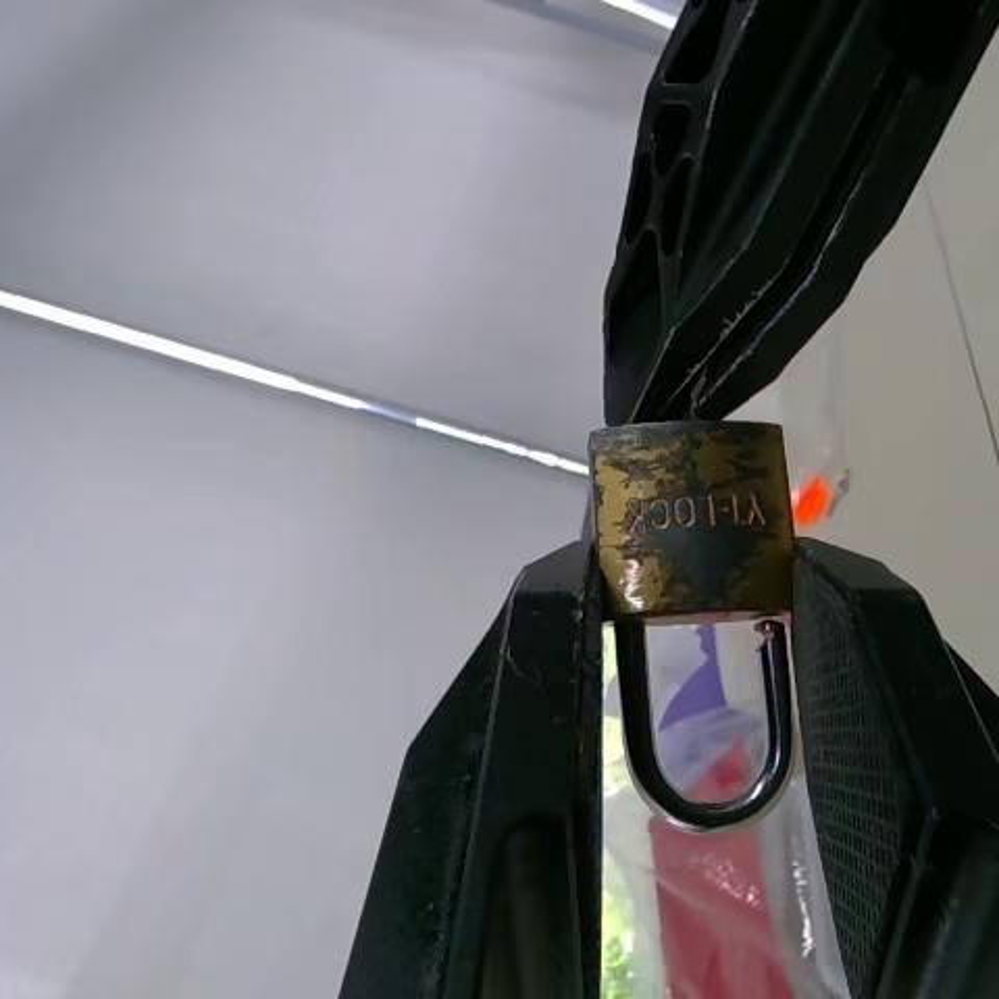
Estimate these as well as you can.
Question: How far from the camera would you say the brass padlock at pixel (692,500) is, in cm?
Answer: about 9.7 cm

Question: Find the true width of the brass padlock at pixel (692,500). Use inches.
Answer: about 0.8 in

